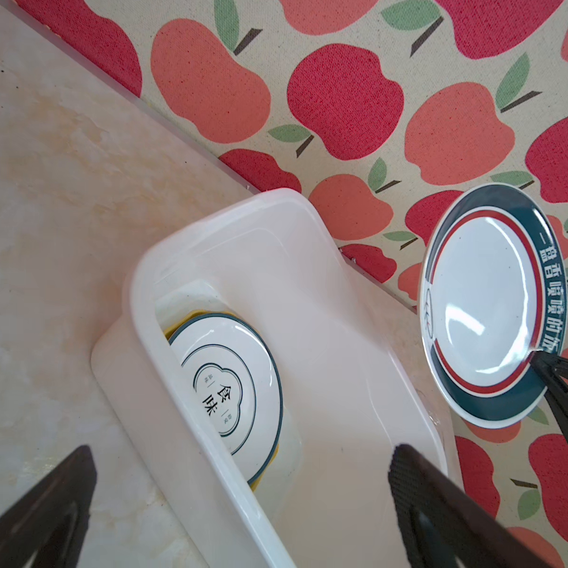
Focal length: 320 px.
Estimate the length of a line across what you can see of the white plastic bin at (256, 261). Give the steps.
Real size ~ 26.3 cm
Edge pixels: (152, 475), (388, 345)
Size in pixels = sqrt((388 - 152)**2 + (475 - 345)**2) = 269 px
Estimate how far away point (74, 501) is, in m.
0.083
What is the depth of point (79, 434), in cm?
29.0
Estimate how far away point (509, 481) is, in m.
0.702
